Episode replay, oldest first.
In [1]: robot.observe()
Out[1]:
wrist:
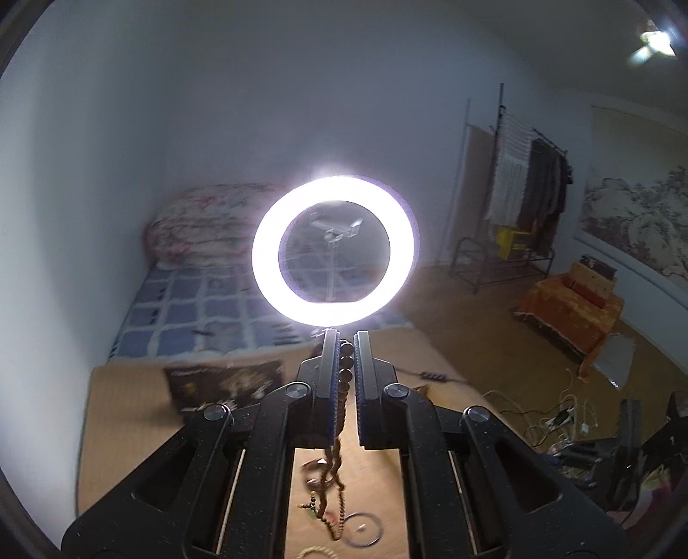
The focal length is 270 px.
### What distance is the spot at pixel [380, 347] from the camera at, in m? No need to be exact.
0.75

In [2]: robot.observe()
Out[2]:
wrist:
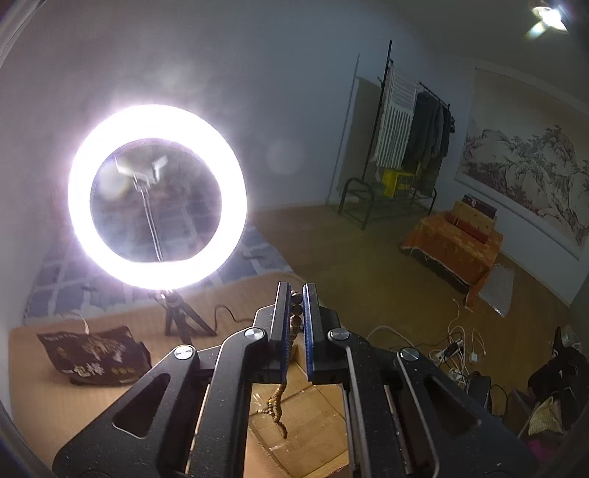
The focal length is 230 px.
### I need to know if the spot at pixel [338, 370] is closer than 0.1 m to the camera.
Yes.

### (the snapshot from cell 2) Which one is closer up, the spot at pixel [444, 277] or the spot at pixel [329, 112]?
spot at pixel [444, 277]

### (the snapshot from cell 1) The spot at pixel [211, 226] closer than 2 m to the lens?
Yes.

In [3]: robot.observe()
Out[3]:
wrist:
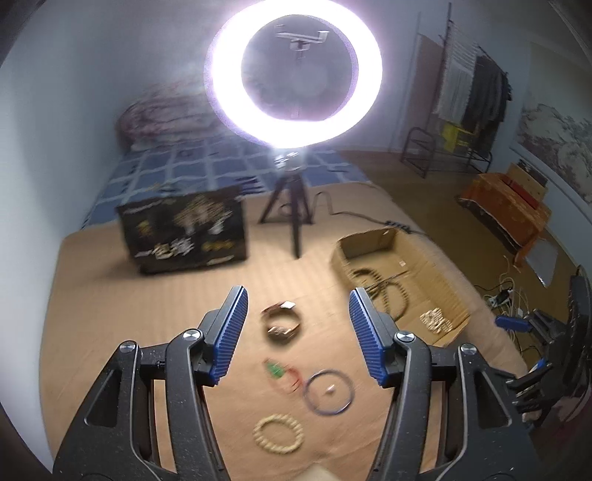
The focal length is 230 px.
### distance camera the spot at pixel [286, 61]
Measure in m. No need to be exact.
0.28

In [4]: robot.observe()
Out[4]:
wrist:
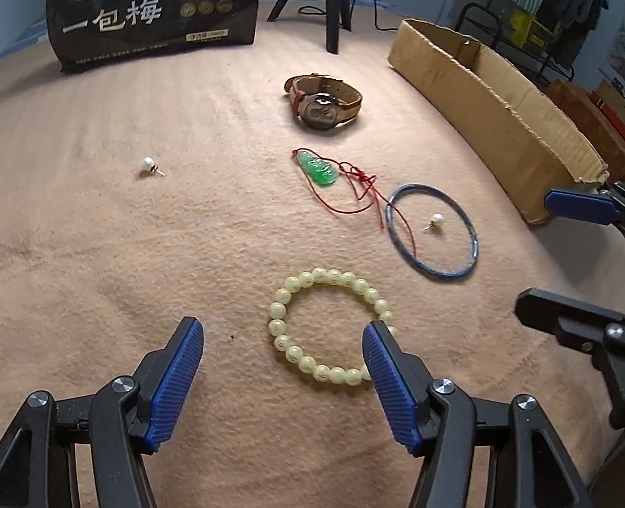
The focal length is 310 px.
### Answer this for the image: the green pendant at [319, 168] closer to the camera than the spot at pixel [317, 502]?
No.

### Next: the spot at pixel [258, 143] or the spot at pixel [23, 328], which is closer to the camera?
spot at pixel [23, 328]

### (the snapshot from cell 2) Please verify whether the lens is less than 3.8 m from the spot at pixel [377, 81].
Yes.

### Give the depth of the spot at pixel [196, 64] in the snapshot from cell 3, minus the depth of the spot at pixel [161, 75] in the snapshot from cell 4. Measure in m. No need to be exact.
0.71

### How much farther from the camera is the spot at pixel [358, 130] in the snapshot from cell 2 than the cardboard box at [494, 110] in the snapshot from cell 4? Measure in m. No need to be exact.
1.82

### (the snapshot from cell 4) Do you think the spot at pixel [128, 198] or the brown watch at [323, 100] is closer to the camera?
spot at pixel [128, 198]

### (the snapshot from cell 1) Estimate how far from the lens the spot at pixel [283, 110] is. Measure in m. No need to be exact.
1.35

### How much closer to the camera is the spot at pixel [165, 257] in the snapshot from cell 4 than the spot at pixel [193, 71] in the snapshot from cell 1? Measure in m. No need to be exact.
0.86

